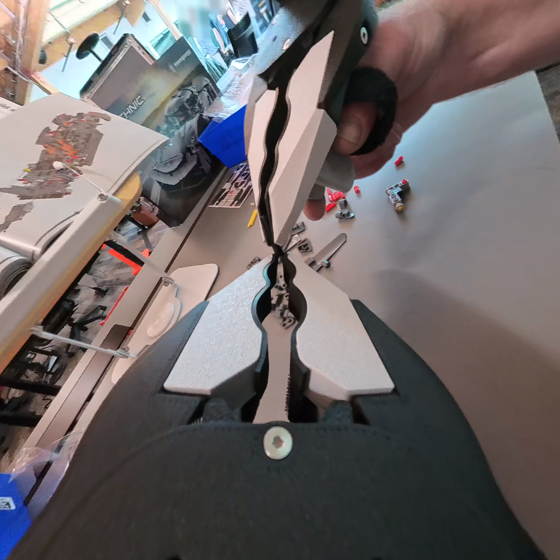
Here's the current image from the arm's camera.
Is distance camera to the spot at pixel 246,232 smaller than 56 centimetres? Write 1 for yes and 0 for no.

1

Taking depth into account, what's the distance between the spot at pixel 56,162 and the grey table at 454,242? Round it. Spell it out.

forty-seven centimetres

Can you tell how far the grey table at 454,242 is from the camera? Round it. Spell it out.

twenty centimetres

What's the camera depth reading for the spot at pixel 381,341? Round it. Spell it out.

eight centimetres

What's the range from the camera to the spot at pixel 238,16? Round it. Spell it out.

two hundred thirty-six centimetres

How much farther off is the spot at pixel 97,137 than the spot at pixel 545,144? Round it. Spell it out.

fourteen centimetres

